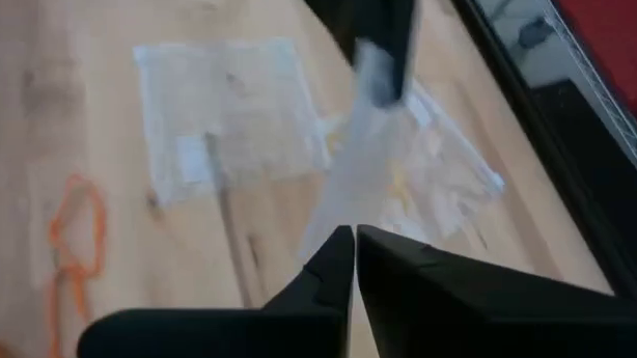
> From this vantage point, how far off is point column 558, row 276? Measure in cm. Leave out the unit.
32.9
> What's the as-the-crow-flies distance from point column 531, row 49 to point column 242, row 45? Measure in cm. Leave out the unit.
170.4
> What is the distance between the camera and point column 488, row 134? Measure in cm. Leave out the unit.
38.0
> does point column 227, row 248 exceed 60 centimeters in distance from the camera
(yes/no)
no
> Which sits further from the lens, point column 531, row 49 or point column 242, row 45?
point column 531, row 49
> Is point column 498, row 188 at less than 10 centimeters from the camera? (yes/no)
no
